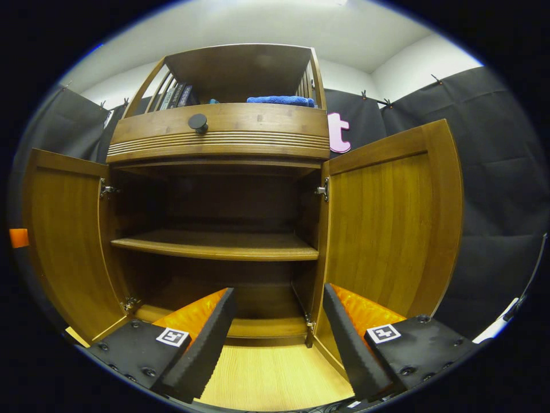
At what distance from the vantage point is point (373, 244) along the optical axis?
9.00 inches

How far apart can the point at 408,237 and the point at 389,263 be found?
0.163ft

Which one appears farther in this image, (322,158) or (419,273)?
(322,158)

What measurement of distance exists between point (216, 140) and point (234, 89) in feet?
1.557

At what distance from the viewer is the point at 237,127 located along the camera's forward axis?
0.353 meters

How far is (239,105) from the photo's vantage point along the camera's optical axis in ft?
1.165

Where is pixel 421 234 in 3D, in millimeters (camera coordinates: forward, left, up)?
(148, -158, -33)

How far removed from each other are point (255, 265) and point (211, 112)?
0.664 m

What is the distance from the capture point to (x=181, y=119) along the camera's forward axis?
33.4 cm

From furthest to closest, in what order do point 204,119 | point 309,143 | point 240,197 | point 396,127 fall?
point 396,127 > point 240,197 > point 309,143 > point 204,119

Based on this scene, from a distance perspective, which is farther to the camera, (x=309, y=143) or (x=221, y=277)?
(x=221, y=277)

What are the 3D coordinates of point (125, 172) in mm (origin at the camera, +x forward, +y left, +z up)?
(373, 412, 110)

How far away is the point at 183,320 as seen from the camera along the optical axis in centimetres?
8.1

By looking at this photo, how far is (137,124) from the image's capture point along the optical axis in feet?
1.018

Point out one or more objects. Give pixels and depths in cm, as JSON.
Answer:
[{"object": "black knob", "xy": [197, 122], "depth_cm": 29.7}, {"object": "bare inner shelf", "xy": [217, 245], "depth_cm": 43.0}]

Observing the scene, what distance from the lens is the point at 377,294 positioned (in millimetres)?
200

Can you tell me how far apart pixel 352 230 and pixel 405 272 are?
132 millimetres

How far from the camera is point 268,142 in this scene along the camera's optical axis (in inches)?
14.30
